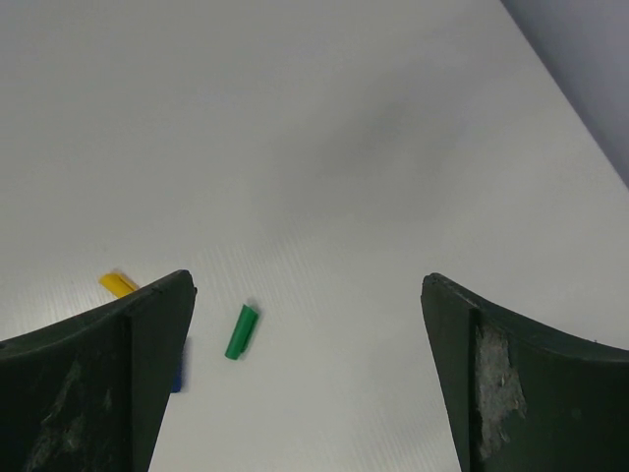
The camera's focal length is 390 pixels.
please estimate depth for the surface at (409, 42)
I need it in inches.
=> 14.3 in
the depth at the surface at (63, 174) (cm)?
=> 34.5 cm
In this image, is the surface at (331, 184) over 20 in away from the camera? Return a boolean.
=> false
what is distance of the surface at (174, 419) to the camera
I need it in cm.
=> 29.3 cm
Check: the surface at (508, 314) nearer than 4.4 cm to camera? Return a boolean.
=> false
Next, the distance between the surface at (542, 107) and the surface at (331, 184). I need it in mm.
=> 202 mm
